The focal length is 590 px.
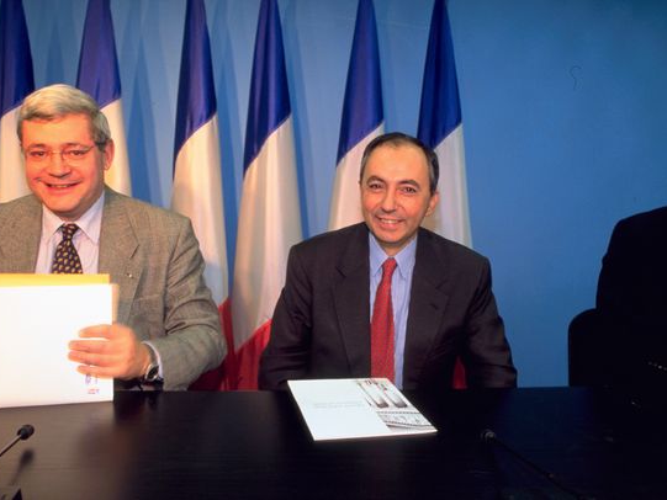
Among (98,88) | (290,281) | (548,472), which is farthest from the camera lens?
(98,88)

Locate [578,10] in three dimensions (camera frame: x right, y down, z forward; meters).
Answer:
(1.42, -1.39, 3.34)

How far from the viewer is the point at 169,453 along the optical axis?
3.70ft

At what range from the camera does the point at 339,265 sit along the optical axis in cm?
213

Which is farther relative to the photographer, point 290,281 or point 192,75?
point 192,75

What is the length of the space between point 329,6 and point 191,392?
97.7 inches

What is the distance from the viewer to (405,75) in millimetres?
3322

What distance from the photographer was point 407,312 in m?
2.08

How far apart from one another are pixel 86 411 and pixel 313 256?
3.25 ft

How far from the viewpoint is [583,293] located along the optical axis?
11.5ft

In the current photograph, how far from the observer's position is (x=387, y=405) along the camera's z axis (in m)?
1.38

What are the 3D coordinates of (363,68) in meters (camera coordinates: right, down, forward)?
(0.15, -0.93, 3.01)

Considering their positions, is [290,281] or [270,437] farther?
[290,281]

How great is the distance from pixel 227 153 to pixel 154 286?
4.68ft

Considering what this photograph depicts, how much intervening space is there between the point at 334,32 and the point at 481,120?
3.18ft

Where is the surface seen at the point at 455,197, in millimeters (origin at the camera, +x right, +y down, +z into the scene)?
(644, -276, 3070)

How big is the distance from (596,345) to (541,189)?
4.79 feet

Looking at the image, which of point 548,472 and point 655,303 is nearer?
point 548,472

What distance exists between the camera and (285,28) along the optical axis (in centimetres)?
327

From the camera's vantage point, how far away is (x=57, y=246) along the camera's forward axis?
2.09 metres

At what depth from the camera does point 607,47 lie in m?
3.36

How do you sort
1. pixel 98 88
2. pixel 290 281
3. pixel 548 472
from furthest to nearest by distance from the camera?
pixel 98 88 > pixel 290 281 > pixel 548 472

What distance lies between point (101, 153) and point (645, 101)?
3002mm
